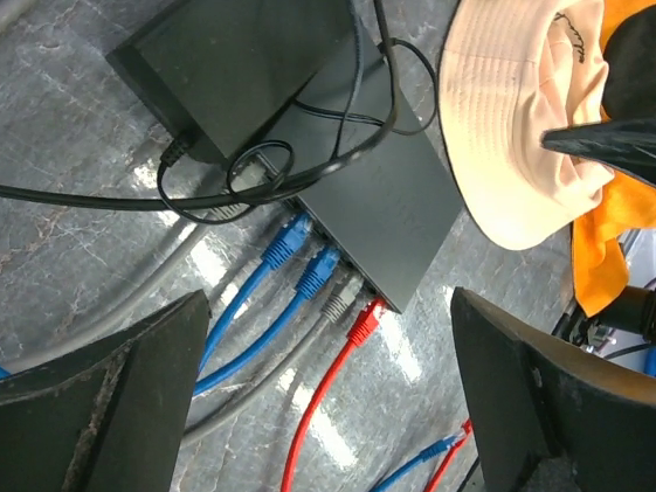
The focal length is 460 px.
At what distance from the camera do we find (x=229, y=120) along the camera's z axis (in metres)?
0.193

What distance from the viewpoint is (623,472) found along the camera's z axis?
6.1 cm

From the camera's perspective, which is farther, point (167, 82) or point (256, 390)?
point (256, 390)

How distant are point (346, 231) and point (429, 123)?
127 mm

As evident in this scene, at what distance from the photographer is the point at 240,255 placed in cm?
25.0

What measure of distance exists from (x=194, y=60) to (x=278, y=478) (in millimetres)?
252

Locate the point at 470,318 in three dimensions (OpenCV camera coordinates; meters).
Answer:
(0.040, 0.020, 0.128)

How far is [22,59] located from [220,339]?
15.5 cm

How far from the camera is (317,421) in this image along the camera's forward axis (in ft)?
1.018

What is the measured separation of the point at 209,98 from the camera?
186 millimetres

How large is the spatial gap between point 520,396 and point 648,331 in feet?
1.953

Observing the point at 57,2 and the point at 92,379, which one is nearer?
the point at 92,379

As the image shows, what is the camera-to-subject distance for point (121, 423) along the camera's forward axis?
89mm

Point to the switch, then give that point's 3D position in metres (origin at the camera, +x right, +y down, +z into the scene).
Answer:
(385, 200), at (0.035, -0.028, 0.283)

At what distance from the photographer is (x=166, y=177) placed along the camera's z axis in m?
0.217

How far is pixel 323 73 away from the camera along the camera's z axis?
23.3cm

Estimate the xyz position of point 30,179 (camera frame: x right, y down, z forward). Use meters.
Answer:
(-0.118, -0.026, 0.181)

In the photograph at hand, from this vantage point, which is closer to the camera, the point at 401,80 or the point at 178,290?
the point at 178,290
